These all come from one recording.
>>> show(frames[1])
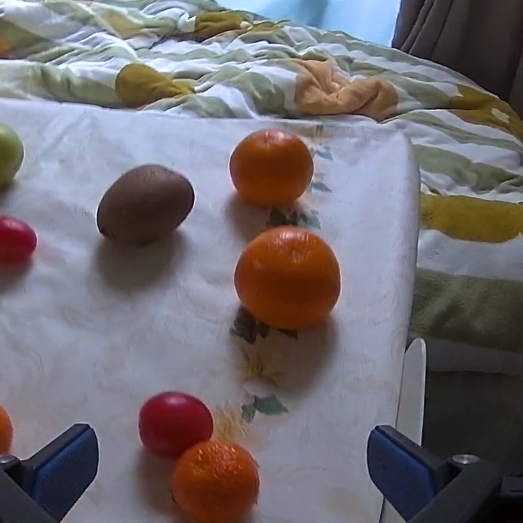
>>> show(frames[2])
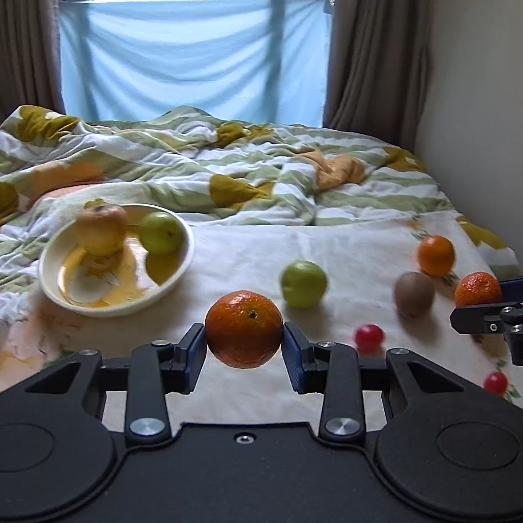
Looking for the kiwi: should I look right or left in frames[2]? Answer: Right
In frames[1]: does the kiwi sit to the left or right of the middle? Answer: Left
